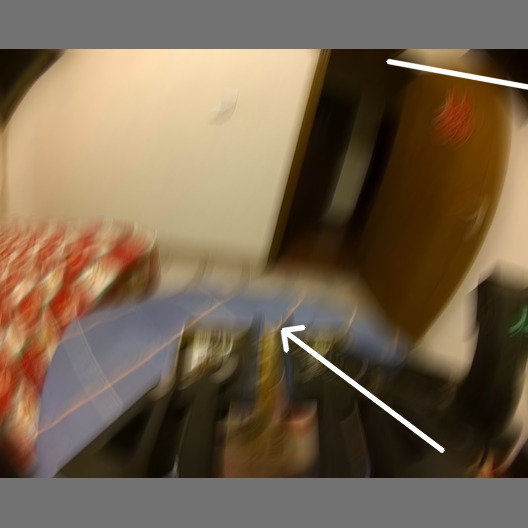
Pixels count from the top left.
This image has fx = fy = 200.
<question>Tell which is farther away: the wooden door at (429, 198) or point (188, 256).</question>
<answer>point (188, 256)</answer>
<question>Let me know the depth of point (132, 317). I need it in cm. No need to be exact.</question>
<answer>23 cm</answer>
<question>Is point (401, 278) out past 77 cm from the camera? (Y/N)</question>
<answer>Y</answer>
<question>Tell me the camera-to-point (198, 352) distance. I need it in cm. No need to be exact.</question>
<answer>21 cm</answer>
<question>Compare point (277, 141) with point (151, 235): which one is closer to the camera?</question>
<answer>point (277, 141)</answer>
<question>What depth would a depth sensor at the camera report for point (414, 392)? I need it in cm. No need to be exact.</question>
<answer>8 cm</answer>
